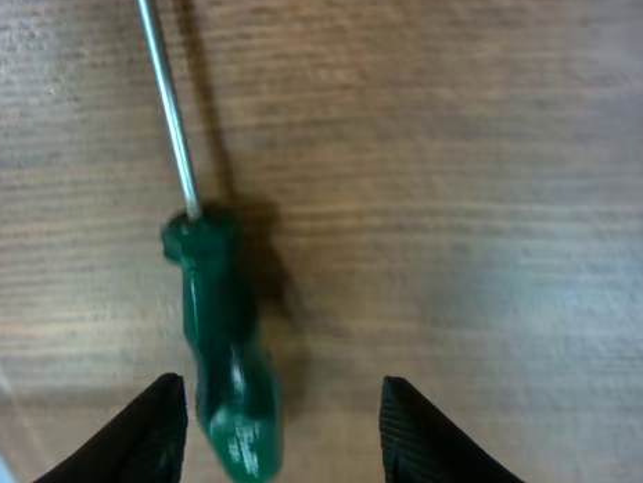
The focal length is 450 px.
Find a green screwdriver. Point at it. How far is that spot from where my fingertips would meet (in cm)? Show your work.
Where the fingertips would meet: at (283, 396), depth ≈ 9.5 cm
Green screwdriver: at (237, 387), depth ≈ 9.6 cm
Ahead = object depth - fingertip depth = 9.6 - 9.5 = 0.1 cm
Right of the fingertips ≈ -1.0 cm
Down from the fingertips ≈ -0.1 cm
Straight-line distance = sqrt(ahead^2 + right^2 + down^2) = sqrt(0.1^2 + (-1.0)^2 + (-0.1)^2) = 1.0 cm
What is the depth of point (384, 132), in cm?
8.8
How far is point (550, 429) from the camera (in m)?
0.12
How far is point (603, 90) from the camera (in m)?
0.08
